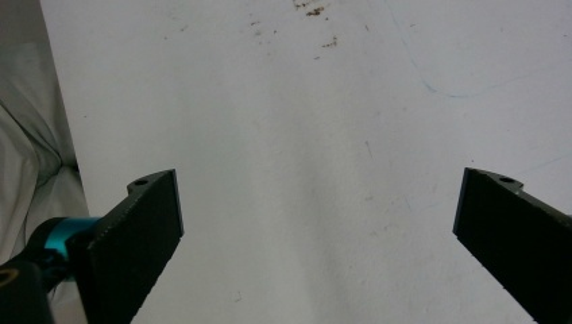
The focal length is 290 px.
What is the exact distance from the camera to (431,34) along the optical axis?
0.25 metres

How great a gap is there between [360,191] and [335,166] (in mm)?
28

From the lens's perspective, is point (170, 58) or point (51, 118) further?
point (51, 118)

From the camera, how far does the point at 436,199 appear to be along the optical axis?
0.761ft

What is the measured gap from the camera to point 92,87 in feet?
0.85

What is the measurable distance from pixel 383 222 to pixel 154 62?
239mm

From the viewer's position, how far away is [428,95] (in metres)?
0.24

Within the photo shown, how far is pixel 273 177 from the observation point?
241mm

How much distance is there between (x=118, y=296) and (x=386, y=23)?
272 mm

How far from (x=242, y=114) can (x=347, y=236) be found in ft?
0.44

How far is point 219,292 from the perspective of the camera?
232 millimetres

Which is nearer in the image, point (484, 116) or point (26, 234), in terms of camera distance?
point (484, 116)

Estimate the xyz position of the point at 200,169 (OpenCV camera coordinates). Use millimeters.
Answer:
(-71, 7, 245)

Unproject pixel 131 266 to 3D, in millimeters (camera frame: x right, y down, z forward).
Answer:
(-37, 26, 71)

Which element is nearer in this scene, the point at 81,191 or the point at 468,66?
the point at 468,66

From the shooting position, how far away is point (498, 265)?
8.1 cm

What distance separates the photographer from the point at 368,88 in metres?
0.25
